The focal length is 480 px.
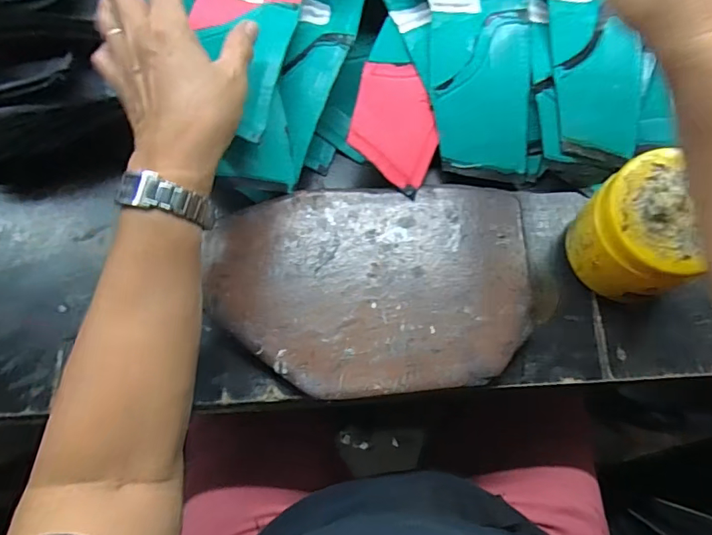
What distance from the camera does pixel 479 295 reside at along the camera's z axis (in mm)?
385

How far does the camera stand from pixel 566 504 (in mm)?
441

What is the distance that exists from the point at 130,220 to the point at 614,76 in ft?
1.299

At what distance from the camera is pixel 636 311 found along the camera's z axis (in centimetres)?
39.2

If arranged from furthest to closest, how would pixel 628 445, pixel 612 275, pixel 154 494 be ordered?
1. pixel 628 445
2. pixel 612 275
3. pixel 154 494

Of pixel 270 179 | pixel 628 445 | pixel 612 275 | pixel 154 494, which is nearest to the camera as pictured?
pixel 154 494

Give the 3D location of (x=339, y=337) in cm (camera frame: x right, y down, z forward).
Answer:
(-1.3, 5.5, 37.5)

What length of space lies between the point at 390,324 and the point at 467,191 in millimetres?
139

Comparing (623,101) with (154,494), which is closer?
(154,494)

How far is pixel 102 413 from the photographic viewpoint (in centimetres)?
28.2

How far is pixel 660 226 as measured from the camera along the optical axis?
323 millimetres

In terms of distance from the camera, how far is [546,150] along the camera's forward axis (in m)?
0.411

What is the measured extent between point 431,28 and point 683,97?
0.741 feet

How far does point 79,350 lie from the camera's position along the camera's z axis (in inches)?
11.76

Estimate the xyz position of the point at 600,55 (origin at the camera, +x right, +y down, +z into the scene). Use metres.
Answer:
(0.209, -0.180, 0.404)

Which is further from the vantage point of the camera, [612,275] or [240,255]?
[240,255]

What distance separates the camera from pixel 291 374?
0.367m

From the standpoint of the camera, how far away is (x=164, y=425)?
0.299 m

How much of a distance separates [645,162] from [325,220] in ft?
0.807

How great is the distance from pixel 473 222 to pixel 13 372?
399mm

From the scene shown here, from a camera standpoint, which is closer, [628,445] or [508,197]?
[508,197]

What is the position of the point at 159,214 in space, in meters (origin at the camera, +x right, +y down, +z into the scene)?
(-0.118, -0.031, 0.294)

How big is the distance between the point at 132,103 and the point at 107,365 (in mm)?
165
